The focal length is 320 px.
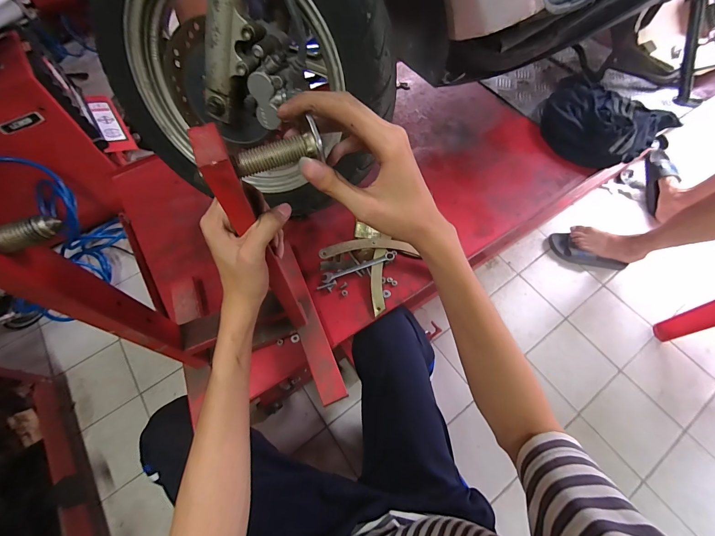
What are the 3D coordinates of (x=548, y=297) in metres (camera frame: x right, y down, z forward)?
(0.655, 0.100, 1.112)

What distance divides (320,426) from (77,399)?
756 millimetres

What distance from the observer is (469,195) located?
694mm

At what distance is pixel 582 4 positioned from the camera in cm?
45.4

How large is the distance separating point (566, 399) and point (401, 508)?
724mm

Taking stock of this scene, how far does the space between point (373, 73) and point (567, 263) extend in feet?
3.543

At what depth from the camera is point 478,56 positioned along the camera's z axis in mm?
489

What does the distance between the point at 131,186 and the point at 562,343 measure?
1241 mm

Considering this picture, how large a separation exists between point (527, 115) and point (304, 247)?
65.9cm

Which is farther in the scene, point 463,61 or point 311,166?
point 463,61

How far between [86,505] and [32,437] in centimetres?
22.0

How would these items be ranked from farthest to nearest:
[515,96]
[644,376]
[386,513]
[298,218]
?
[644,376] > [515,96] > [298,218] > [386,513]

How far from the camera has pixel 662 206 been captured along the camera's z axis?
1.261 meters

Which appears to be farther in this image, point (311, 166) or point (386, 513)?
point (386, 513)

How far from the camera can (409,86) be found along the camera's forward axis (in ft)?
2.873

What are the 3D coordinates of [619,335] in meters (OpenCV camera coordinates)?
(0.837, 0.215, 1.040)

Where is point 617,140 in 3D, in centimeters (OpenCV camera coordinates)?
(55.5, -27.1, 69.3)

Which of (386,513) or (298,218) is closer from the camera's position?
(386,513)

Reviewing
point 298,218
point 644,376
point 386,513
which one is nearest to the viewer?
point 386,513

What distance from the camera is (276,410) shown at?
36.23 inches

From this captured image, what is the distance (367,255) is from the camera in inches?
23.66

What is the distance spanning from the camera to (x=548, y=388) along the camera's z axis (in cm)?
98.4

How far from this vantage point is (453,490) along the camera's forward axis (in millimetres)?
519
